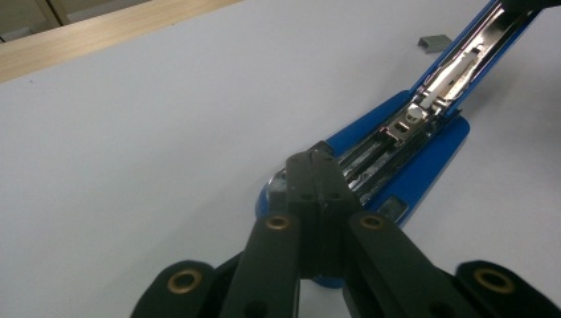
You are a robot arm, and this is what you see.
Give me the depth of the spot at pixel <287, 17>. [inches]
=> Close to 10.2 in.
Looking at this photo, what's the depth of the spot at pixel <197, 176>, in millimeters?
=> I'd estimate 151 mm.
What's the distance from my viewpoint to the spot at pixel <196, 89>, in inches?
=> 7.6 in or so.
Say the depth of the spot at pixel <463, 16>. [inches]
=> It's 11.0 in away.
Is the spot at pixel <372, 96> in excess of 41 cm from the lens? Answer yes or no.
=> No.
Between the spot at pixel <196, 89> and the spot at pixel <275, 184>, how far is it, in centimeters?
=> Straight line: 11.3 cm.
